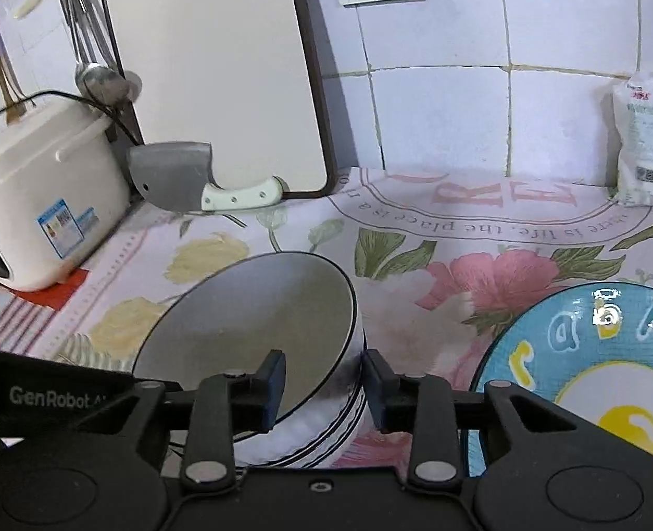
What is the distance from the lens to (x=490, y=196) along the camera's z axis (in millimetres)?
384

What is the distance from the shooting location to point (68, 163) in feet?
1.330

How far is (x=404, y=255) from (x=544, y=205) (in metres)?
0.169

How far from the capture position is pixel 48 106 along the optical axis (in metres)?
0.398

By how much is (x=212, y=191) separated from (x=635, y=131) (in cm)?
48.9

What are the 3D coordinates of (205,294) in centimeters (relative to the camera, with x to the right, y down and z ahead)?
(-6.4, 1.5, 20.0)

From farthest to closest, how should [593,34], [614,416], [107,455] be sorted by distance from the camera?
[593,34], [614,416], [107,455]

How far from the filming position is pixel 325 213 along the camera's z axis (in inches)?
16.34

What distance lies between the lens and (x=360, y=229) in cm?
38.3

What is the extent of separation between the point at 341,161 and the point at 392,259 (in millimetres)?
187

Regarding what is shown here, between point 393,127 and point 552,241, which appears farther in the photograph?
point 393,127

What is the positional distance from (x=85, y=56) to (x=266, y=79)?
308 millimetres

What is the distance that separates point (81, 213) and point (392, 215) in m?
0.394

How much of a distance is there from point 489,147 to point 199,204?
1.190ft

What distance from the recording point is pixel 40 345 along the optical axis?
354 millimetres

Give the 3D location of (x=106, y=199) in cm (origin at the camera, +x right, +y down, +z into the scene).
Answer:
(-30.8, -9.4, 47.9)

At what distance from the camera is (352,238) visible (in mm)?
376

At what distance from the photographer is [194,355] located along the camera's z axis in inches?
6.92

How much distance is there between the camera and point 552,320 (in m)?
0.200

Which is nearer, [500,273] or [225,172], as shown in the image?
[500,273]

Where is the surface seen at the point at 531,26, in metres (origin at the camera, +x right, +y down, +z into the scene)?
(0.204, -0.238, 0.293)

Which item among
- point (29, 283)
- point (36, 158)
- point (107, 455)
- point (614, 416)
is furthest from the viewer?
point (29, 283)
